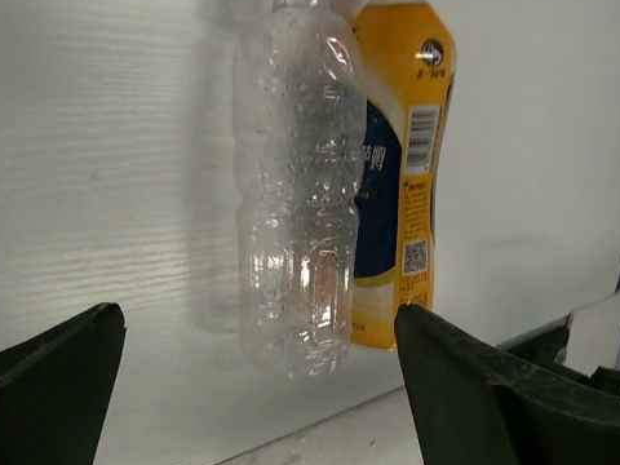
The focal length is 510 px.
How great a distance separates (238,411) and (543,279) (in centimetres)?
37.2

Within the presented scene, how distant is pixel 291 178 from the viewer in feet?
0.785

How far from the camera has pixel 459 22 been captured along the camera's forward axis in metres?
0.347

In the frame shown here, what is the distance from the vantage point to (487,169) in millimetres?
417

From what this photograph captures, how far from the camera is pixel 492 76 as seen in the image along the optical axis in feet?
1.270

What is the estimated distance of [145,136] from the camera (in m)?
0.229

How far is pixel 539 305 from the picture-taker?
0.553m

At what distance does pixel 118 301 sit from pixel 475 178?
0.291 metres

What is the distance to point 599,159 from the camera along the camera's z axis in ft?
1.788

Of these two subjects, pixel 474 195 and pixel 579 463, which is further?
pixel 474 195

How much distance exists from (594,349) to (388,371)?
0.427 meters

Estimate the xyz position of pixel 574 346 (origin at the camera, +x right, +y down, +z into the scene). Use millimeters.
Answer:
(327, 142, 638)

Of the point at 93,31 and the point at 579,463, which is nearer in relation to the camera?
the point at 579,463

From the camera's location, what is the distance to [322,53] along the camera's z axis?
0.225 m

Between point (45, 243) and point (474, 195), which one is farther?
point (474, 195)

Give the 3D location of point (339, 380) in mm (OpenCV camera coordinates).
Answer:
(21, 109, 368)

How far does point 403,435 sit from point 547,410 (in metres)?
0.411

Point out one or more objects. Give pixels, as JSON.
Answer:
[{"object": "clear bottle", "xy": [297, 186]}]
